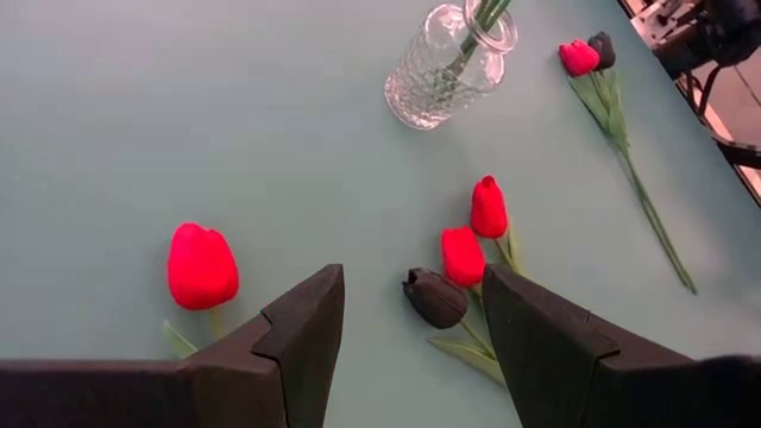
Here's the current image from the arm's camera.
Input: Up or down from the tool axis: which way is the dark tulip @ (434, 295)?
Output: Down
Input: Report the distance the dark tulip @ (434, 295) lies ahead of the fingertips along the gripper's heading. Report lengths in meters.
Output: 0.127 m
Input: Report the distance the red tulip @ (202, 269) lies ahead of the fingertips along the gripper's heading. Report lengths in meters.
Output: 0.079 m
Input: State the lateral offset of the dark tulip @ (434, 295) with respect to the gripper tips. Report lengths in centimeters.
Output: Right 2.4 cm
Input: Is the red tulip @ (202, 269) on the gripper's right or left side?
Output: Left
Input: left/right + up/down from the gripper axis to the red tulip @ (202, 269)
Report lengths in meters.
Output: Left 0.103 m / down 0.037 m
